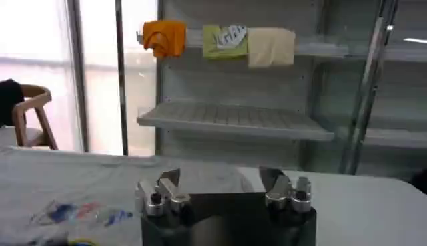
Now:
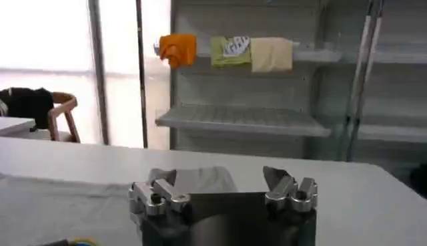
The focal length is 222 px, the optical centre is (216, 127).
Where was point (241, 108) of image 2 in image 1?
[234, 107]
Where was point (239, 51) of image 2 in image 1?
[235, 43]
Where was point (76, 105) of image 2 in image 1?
[50, 100]
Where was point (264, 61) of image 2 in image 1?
[263, 55]
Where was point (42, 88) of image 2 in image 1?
[10, 79]
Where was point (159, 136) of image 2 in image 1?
[143, 137]
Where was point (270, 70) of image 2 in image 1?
[269, 65]
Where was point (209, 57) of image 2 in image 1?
[201, 48]
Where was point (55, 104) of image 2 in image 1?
[25, 98]
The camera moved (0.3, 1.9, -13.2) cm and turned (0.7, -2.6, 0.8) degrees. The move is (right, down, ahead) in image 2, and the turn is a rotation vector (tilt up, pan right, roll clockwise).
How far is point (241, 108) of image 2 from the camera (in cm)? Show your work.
Same point in image 1: (234, 107)
Lens distortion: small
Corrected for the turn = (234, 107) rotated by (-0.7, 2.6, -0.8) degrees = (244, 109)
Shift in x = 244 - 241 = 3 px, too small to triangulate
Depth: about 142.6 cm
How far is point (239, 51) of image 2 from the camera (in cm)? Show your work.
Same point in image 1: (235, 43)
Lens distortion: small
Corrected for the turn = (235, 43) rotated by (-0.7, 2.6, -0.8) degrees = (244, 45)
Shift in y = 45 - 51 = -6 px, too small to triangulate
Depth: about 103.1 cm
